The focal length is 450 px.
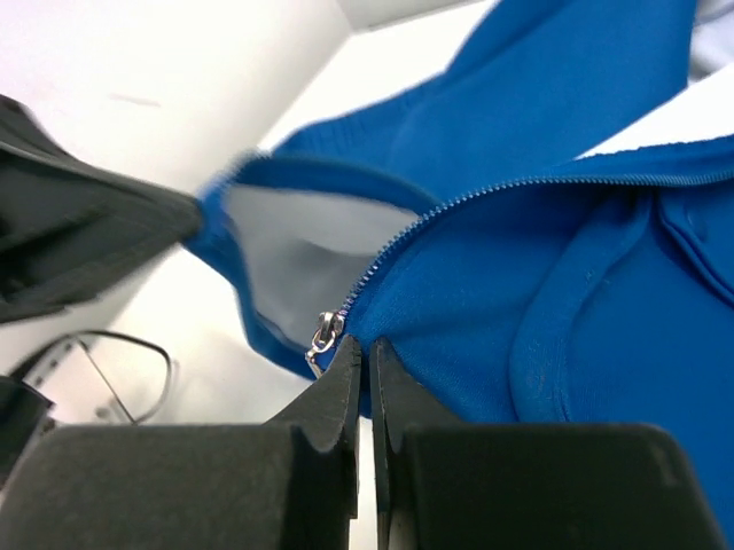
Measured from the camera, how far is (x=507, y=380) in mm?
179

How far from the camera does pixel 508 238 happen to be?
0.636 ft

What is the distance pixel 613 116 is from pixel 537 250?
158 millimetres

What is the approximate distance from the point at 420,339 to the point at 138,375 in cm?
49.1

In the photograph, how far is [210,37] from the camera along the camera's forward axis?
72.9 centimetres

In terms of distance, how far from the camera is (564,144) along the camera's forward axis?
313 mm

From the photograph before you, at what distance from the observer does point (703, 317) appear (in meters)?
0.214

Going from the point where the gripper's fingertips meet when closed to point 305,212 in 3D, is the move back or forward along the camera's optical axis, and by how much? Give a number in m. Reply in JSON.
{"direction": "forward", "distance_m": 0.051}

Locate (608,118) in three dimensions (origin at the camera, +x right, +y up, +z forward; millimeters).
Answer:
(158, 107, 300)

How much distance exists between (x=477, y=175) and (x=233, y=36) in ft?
1.998

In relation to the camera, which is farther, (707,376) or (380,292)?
(707,376)

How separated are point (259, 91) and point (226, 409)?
598mm

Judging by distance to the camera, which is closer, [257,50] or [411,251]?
[411,251]

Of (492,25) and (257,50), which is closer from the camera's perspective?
(492,25)

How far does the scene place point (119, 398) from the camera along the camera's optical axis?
0.526 meters

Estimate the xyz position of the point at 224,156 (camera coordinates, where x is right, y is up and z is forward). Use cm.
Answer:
(-25.7, 21.1, 78.0)

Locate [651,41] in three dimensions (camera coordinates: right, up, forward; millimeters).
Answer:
(190, 161, 303)

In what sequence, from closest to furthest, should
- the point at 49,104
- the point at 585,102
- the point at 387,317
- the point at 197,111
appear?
1. the point at 387,317
2. the point at 585,102
3. the point at 49,104
4. the point at 197,111

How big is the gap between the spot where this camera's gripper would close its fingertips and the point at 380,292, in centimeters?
2.0

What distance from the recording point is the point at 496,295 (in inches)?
7.34

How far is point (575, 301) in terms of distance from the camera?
0.203 meters

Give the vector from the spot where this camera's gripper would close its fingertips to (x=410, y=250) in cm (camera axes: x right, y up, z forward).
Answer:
(1.5, 3.3, 1.1)

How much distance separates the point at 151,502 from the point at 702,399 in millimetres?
240

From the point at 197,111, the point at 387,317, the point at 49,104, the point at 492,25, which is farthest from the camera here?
the point at 197,111

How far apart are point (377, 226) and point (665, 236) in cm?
14.7

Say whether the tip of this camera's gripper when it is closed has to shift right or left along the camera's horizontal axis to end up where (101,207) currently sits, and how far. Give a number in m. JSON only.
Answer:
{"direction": "left", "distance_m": 0.110}

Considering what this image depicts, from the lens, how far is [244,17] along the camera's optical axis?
75.8cm
